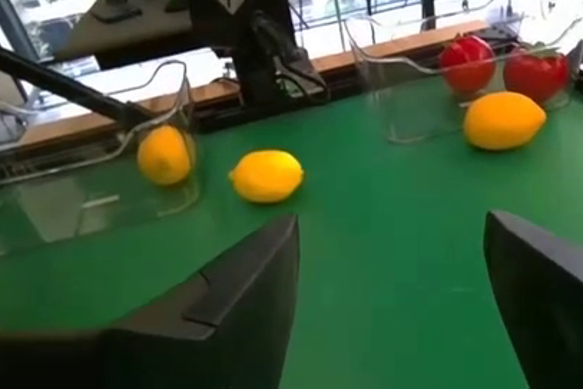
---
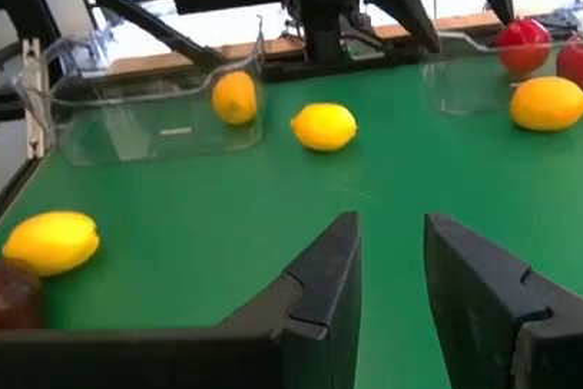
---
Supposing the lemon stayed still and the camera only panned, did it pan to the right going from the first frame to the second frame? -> yes
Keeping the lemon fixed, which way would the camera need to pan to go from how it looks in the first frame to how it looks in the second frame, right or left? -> right
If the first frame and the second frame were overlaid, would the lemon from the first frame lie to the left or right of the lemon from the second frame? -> right
